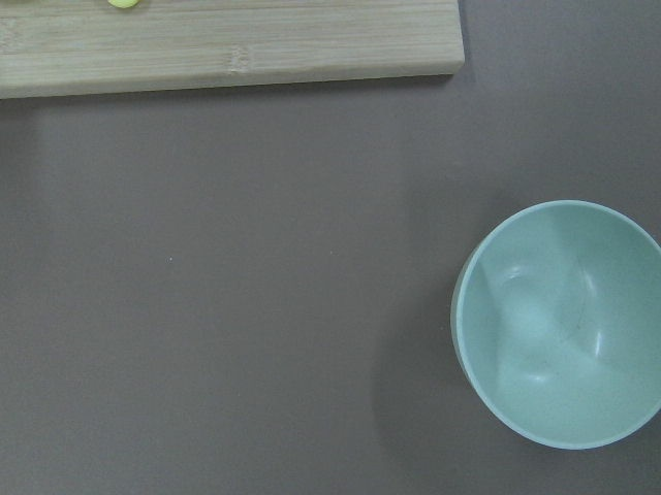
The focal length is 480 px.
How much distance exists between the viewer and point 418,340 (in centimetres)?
30.6

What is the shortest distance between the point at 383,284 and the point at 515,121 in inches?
5.66

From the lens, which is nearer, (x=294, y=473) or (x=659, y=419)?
(x=294, y=473)

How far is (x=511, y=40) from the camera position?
329 mm

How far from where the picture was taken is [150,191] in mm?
293

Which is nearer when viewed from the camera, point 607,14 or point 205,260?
point 205,260

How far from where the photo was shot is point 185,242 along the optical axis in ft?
0.96

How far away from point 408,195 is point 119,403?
0.22 meters

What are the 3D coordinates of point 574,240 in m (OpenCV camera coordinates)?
(0.149, -0.006, 0.294)

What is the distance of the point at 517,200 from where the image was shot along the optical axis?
1.053 ft

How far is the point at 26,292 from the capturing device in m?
0.28

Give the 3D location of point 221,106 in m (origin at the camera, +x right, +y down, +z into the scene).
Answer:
(-0.069, -0.091, 0.302)

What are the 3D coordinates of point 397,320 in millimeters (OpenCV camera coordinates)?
(42, 44, 305)

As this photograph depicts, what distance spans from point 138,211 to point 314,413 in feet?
0.53

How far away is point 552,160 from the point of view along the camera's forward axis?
32.6 centimetres

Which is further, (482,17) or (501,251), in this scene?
(482,17)

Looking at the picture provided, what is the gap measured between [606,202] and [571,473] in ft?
0.60

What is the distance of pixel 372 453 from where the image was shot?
29.7cm

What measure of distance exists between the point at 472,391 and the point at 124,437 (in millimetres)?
214

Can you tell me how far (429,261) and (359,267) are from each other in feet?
0.15

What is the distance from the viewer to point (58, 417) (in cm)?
27.8
